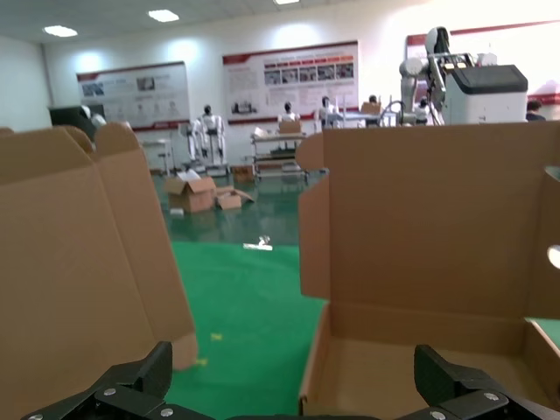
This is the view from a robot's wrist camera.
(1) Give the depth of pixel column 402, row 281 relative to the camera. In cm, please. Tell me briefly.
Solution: Pixel column 402, row 281 sits 40.5 centimetres from the camera.
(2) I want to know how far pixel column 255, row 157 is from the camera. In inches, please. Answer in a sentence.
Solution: The camera sees pixel column 255, row 157 at a depth of 124.2 inches.
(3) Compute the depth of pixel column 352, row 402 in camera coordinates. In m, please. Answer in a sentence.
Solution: Looking through the camera, pixel column 352, row 402 is about 0.350 metres away.
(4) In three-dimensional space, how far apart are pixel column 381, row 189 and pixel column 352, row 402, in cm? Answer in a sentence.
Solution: A straight line from pixel column 381, row 189 to pixel column 352, row 402 would be 22.4 centimetres long.
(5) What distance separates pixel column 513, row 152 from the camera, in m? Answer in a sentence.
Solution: In camera coordinates, pixel column 513, row 152 has a depth of 0.331 metres.
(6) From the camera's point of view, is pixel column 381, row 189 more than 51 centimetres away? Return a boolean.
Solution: false
